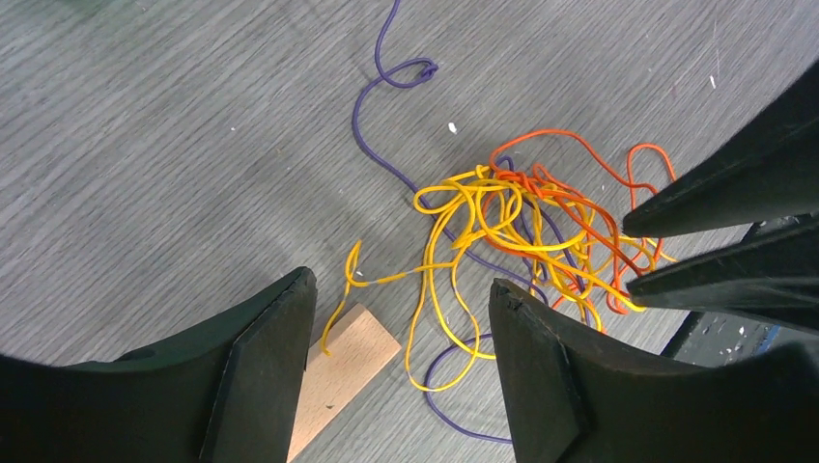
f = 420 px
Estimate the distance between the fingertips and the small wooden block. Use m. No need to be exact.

~0.04 m.

